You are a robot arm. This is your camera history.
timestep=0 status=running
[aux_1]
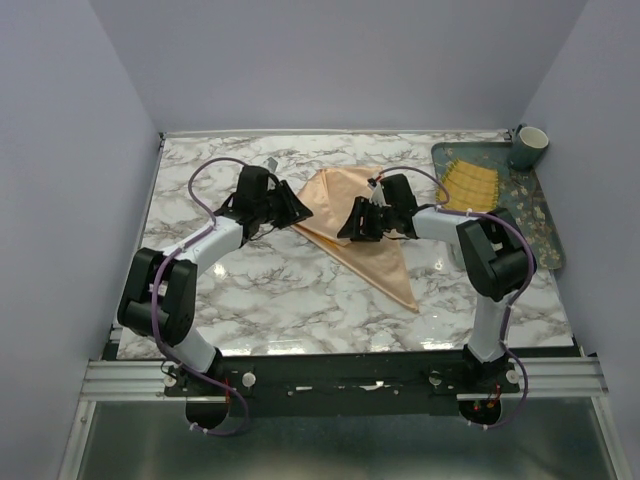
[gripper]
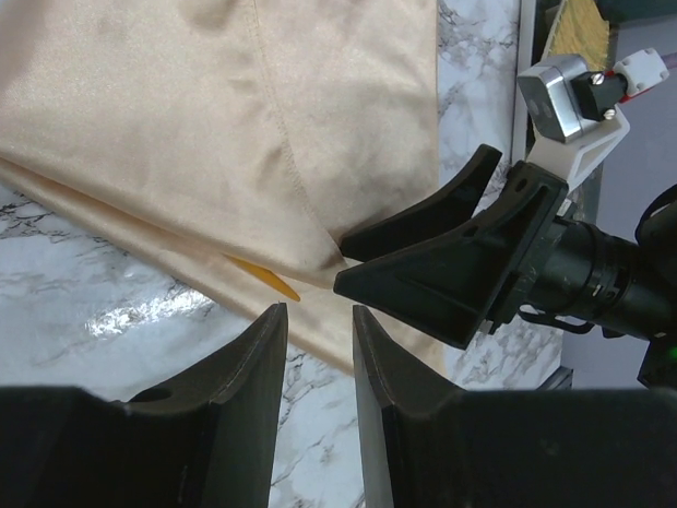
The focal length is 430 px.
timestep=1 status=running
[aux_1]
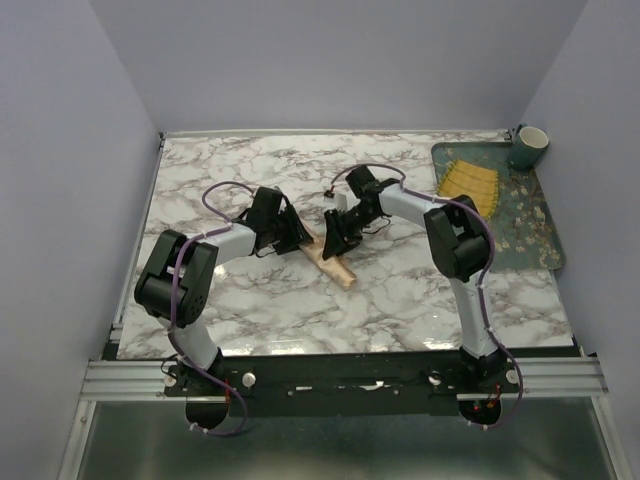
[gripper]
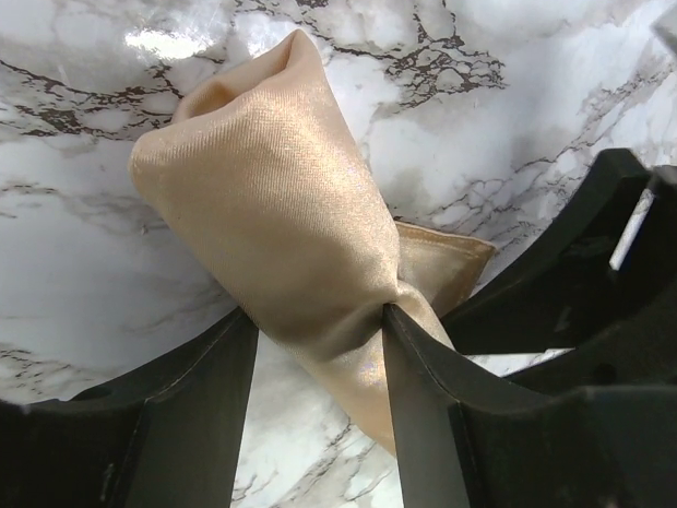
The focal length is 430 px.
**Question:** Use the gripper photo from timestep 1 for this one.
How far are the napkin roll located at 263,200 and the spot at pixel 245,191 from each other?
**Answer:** 0.5 cm

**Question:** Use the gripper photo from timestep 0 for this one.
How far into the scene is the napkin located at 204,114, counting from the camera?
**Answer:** 22.0 cm

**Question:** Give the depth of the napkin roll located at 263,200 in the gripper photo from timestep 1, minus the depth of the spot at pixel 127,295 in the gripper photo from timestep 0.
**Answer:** -9.8 cm

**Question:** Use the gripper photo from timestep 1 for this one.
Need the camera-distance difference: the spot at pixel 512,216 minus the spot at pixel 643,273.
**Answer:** 7.7 cm

